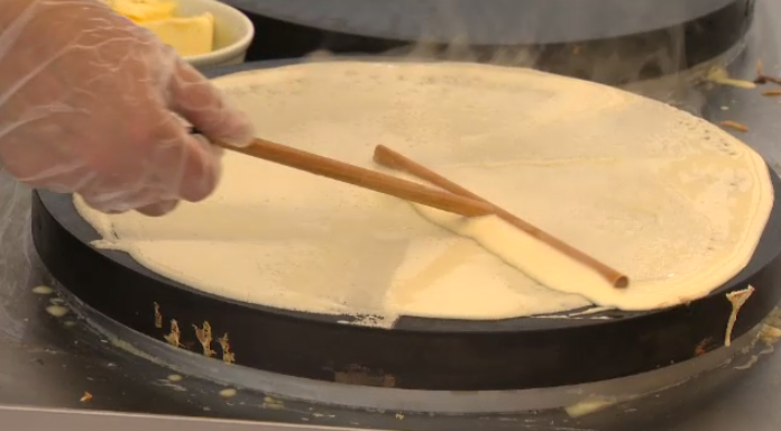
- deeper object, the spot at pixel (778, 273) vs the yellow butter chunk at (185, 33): The yellow butter chunk at (185, 33).
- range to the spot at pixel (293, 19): 1.067 m.
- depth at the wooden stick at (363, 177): 0.770 m.
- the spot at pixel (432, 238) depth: 0.803 m.
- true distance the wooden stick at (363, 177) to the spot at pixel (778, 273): 0.215 m.
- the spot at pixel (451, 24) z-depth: 1.092 m.
